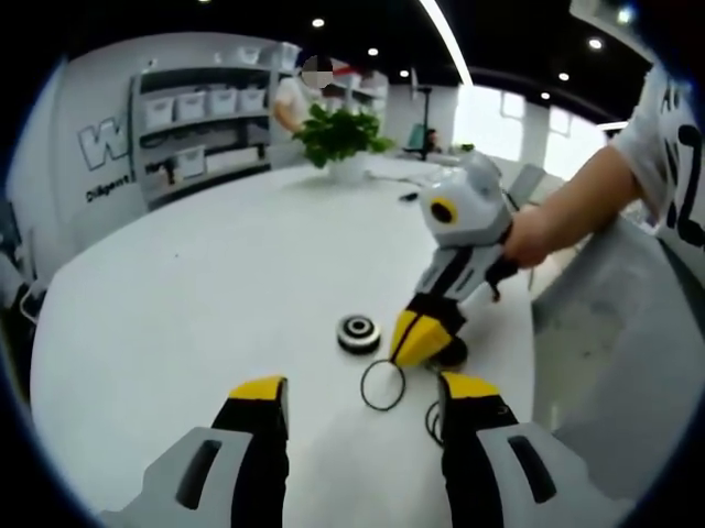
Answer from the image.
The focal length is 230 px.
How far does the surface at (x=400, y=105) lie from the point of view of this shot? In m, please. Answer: 4.18m
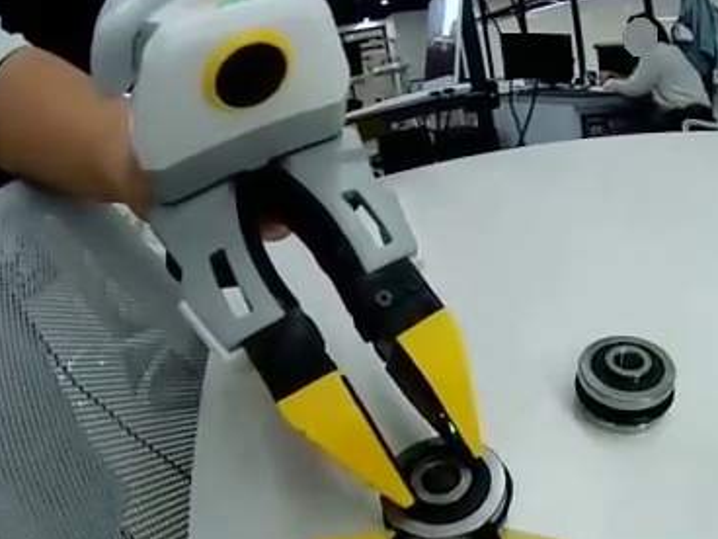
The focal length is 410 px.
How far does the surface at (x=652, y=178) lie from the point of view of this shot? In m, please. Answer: 0.40m
